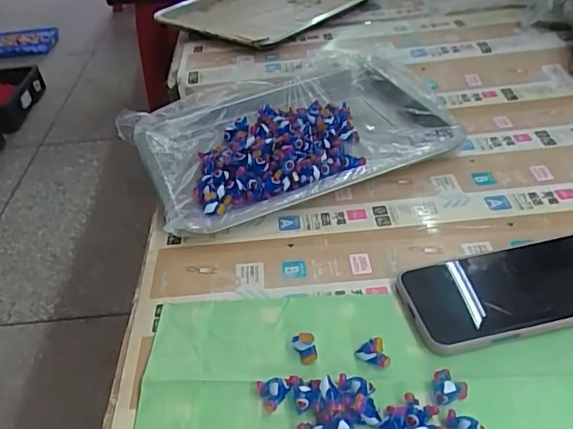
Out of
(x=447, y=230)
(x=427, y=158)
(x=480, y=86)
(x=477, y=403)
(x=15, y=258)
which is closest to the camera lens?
(x=477, y=403)

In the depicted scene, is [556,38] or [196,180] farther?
[556,38]

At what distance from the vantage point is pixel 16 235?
5.761ft

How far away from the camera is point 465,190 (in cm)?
49.7

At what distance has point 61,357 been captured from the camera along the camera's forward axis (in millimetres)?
1275

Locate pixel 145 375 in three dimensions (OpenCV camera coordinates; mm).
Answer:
(-96, 110, 346)

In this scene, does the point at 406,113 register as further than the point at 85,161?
No

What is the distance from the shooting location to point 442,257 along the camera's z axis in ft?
1.39

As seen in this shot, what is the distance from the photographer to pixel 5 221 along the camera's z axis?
1790mm

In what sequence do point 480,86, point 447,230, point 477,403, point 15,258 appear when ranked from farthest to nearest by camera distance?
point 15,258, point 480,86, point 447,230, point 477,403

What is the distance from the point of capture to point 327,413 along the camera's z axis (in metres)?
0.32

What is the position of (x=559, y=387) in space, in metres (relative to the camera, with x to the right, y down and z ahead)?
(0.171, 0.109, 0.328)

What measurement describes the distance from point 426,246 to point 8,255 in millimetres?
1680

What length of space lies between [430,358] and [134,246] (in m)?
1.42

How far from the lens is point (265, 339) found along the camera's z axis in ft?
1.22

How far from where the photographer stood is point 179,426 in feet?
1.07

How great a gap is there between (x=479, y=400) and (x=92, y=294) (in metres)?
1.34

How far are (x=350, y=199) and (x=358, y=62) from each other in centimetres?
23.4

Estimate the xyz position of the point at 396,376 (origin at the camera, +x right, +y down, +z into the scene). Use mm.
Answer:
(73, 108, 344)

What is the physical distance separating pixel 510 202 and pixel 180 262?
30.3cm

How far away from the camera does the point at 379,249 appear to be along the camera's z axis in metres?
0.44

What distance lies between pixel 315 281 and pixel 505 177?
22.5 centimetres
